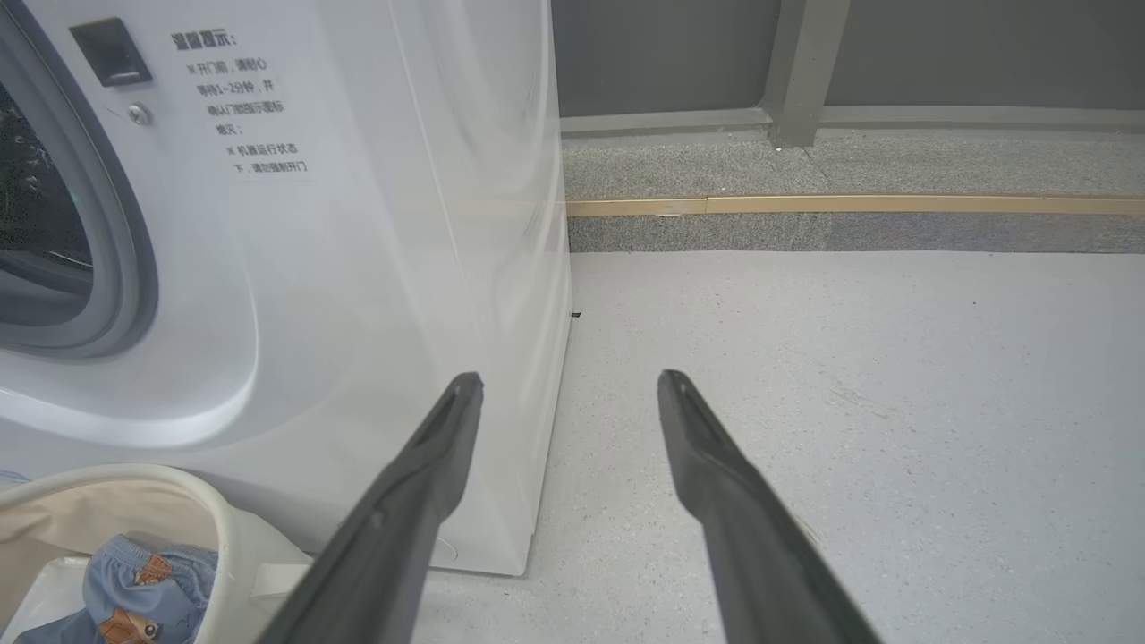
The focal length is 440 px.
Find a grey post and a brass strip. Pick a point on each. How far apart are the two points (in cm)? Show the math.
Grey post: at (797, 81), depth: about 87.6 cm
Brass strip: at (638, 207), depth: about 85.9 cm
Gap across the image: about 42.0 cm
Depth gap = 87.6 - 85.9 = 1.7 cm
Total distance = sqrt(gap across the image^2 + depth gap^2) = sqrt(42.0^2 + 1.7^2) = 42.0 cm
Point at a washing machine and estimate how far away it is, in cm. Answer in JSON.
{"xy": [284, 238], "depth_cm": 18.1}
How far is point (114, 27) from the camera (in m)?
0.147
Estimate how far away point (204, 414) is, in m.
0.302
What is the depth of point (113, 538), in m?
0.358
